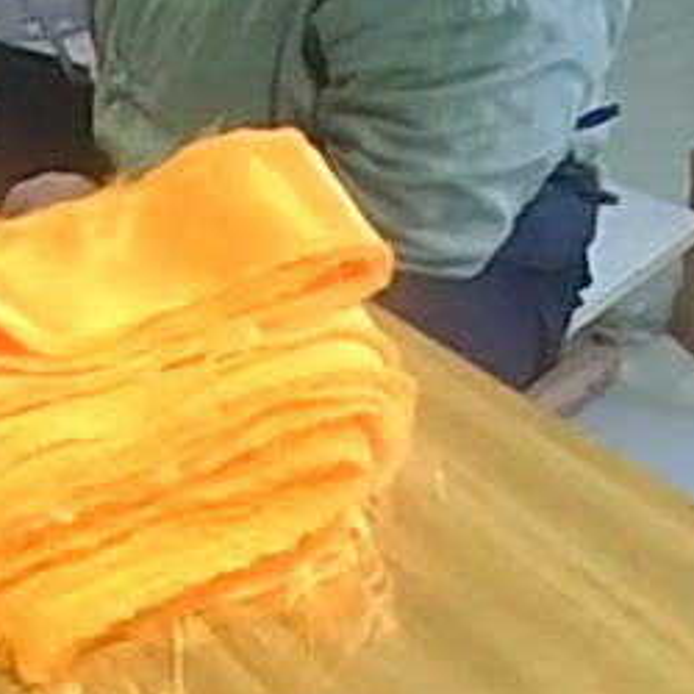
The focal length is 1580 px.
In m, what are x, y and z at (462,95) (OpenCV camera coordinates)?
(0.070, -0.154, 1.007)

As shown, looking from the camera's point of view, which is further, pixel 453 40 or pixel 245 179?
pixel 453 40

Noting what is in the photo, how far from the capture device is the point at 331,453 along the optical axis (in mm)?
358

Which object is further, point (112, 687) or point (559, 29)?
point (559, 29)

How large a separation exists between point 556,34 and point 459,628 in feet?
2.397

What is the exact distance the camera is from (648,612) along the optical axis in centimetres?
36.8

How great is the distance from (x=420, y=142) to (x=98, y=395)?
0.693m

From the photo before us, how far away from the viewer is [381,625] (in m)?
0.348

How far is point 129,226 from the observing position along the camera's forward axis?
386mm

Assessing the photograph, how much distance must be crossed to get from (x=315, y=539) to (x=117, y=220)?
0.092 meters

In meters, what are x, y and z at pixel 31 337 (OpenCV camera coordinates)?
(-0.072, -0.002, 0.359)

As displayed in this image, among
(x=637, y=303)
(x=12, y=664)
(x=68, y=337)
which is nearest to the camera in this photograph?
(x=12, y=664)

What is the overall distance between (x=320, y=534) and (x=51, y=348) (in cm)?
7.6

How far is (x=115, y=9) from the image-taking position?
47.48 inches

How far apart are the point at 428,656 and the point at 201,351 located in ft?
0.282

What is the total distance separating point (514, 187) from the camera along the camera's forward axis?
1.066m

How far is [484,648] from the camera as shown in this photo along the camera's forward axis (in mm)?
353

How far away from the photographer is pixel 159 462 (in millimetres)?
336

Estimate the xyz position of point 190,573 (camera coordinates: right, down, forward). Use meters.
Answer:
(-0.034, 0.050, 0.344)

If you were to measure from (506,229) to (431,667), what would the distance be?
2.477 feet

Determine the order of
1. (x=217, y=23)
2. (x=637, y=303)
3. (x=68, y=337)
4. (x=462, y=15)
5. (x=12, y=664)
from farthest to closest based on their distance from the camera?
(x=637, y=303), (x=217, y=23), (x=462, y=15), (x=68, y=337), (x=12, y=664)

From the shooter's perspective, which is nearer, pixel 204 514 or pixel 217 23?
pixel 204 514

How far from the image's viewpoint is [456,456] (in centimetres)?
41.2
